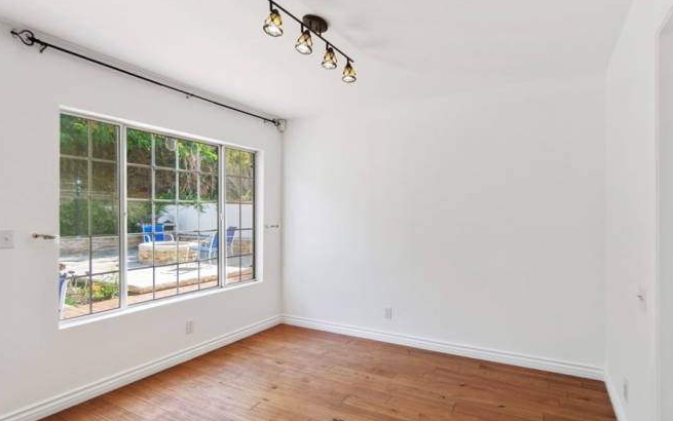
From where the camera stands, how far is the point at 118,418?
241cm

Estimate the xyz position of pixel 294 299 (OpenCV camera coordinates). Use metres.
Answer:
(-0.51, 1.12, 4.37)

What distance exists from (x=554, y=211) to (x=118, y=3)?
11.3 ft

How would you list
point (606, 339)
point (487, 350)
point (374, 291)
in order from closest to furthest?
1. point (606, 339)
2. point (487, 350)
3. point (374, 291)

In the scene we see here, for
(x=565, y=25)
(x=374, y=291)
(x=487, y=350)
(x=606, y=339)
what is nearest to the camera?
(x=565, y=25)

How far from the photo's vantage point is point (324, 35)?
8.01ft

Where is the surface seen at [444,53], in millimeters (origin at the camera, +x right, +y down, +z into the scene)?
(814, -1162, 2592)

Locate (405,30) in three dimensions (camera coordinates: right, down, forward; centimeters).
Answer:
(46, -117, 229)

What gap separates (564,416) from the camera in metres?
2.19

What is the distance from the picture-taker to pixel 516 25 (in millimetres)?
2165

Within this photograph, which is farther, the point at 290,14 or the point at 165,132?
the point at 165,132

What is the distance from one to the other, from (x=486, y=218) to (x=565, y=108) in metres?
1.15

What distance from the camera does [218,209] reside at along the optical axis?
3.94 meters

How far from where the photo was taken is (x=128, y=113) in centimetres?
301

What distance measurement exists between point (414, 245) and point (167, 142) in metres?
2.60

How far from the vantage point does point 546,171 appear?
2.95m

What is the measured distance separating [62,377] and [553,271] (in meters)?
3.90

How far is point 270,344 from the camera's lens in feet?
12.2

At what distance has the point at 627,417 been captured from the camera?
189 cm

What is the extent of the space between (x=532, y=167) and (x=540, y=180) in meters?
0.13

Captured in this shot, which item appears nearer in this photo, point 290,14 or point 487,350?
point 290,14

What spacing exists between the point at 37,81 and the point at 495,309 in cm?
395

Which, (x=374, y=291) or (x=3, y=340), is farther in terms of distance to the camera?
(x=374, y=291)
